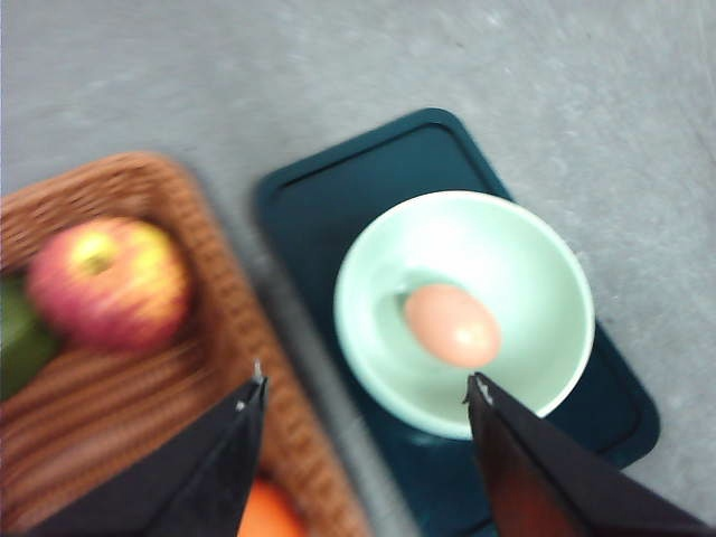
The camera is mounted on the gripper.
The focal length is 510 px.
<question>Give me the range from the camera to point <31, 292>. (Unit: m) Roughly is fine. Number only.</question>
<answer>0.26</answer>
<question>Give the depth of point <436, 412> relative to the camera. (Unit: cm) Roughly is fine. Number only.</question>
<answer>26</answer>
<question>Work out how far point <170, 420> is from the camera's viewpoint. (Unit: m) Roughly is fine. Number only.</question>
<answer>0.29</answer>
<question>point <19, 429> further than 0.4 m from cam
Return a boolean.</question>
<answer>false</answer>
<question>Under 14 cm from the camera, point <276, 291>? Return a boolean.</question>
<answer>false</answer>
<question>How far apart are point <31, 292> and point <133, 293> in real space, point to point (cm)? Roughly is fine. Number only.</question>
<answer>6</answer>
